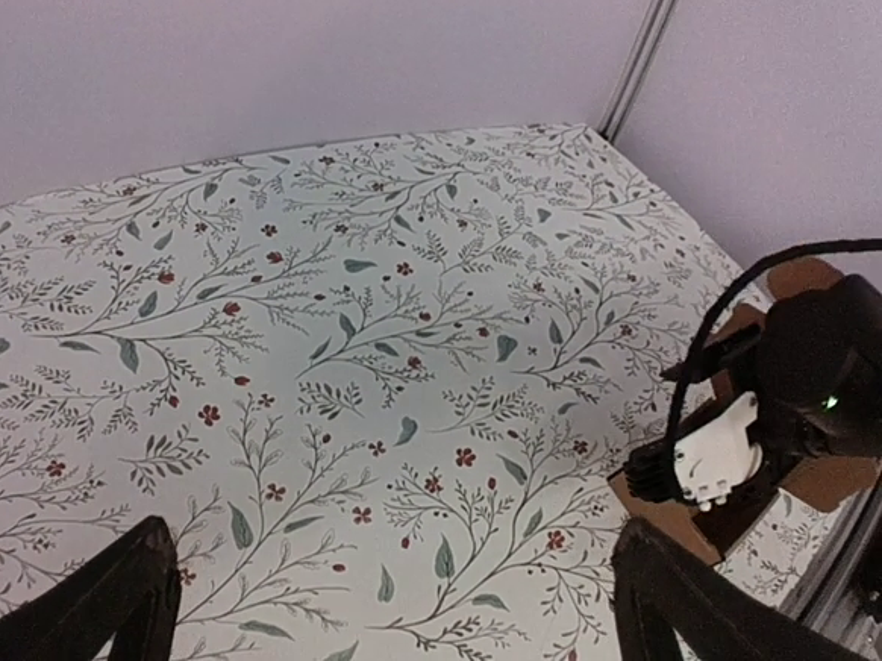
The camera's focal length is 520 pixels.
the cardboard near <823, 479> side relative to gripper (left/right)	right
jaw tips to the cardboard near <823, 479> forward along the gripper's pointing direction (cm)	14
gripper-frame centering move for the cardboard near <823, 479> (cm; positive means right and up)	34, -17
